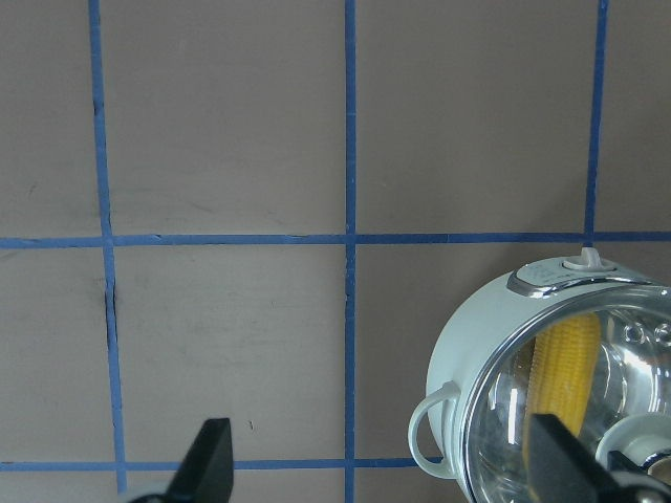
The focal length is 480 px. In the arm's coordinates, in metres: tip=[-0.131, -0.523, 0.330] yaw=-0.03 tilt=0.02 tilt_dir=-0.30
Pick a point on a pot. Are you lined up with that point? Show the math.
Pot: at (461, 345)
Going straight down, the gripper lands at: (346, 274)
Gap right in the picture ≈ 0.096 m
Gap up in the picture ≈ -0.049 m
Picture right, in the arm's axes = (cos(yaw), sin(yaw)) = (cos(-0.03), sin(-0.03)) = (1.000, -0.030)
Picture up, in the arm's axes = (-sin(yaw), cos(yaw)) = (0.030, 1.000)
Move = gap right * picture right + gap up * picture up = 0.096 * (1.000, -0.030) + (-0.049) * (0.030, 1.000) = (0.095, -0.052) m
New position = tip + move = (-0.131, -0.523) + (0.095, -0.052) = (-0.036, -0.575) m
Distance to move = sqrt(0.095^2 + (-0.052)^2) = 0.108 m
Lined up (within 0.02 m)? 0.108 >= 0.02, so no
